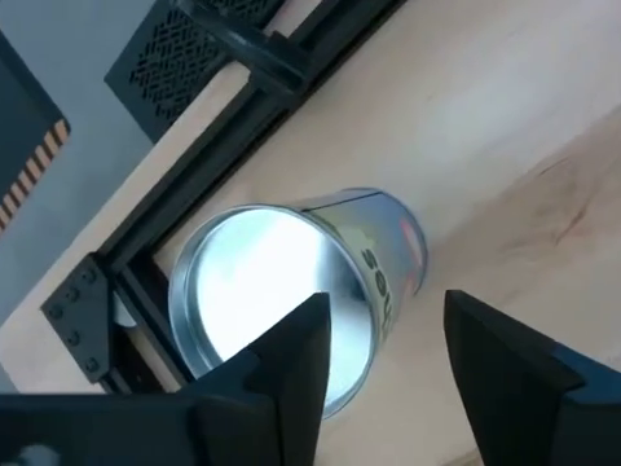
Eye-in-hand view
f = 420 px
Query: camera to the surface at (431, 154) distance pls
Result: Estimated at 193 mm.
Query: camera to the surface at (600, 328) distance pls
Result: Estimated at 173 mm.
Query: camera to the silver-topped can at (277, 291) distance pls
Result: Estimated at 127 mm.
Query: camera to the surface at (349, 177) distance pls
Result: Estimated at 211 mm.
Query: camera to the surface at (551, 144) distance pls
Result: Estimated at 172 mm.
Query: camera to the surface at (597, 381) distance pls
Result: Estimated at 57 mm.
